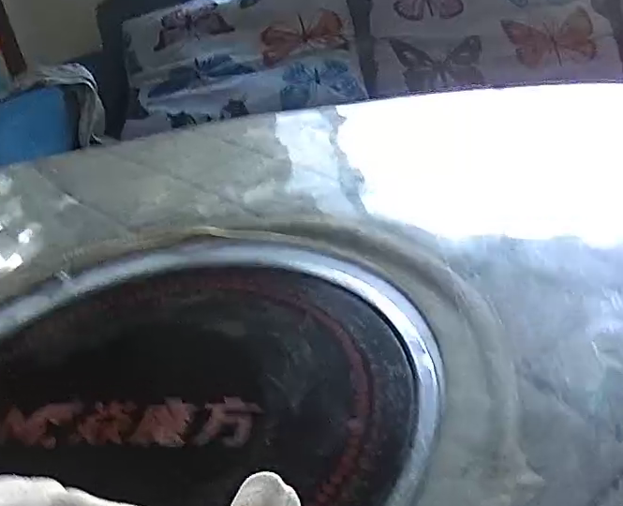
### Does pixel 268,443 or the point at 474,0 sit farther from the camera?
the point at 474,0

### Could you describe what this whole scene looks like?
A round black panel with a shiny silver rim and red markings is set into a pale, glossy surface with a marble-like look. Bright light glares off the surface, and behind it is fabric printed with colourful butterflies. Something blue with a pale cloth draped by it is at the upper left, and pale gripper tips show at the bottom edge.

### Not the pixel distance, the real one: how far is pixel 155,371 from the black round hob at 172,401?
roughly 0.024 m

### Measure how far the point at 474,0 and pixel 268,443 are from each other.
roughly 1.576 m

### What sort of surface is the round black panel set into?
A glossy, marble-look tabletop

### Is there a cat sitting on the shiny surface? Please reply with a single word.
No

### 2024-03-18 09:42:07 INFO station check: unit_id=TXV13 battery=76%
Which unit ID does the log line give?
The log line gives the unit ID as TXV13.

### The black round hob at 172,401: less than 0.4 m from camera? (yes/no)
yes

